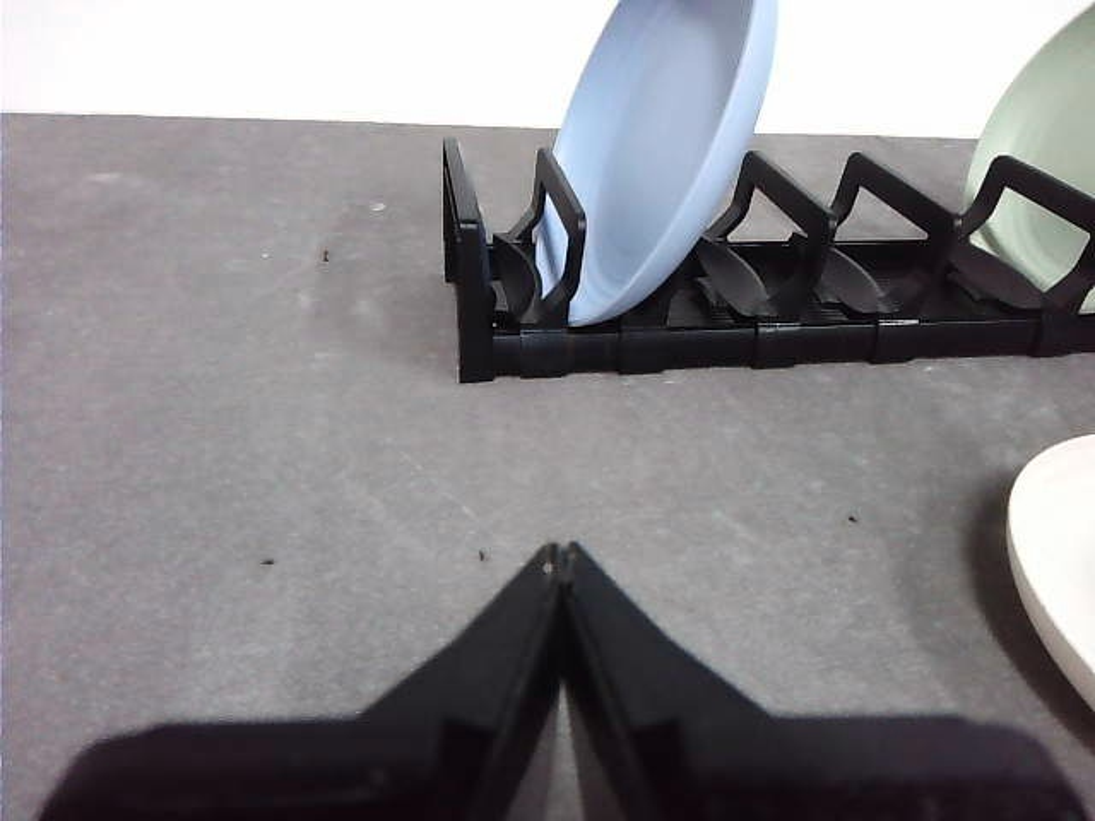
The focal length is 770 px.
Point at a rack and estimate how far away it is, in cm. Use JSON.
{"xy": [964, 289], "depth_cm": 47.1}
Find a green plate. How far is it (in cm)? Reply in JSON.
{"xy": [1044, 120], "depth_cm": 49.8}
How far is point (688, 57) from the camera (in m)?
0.378
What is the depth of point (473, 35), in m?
0.664
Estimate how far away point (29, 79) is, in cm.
62.3
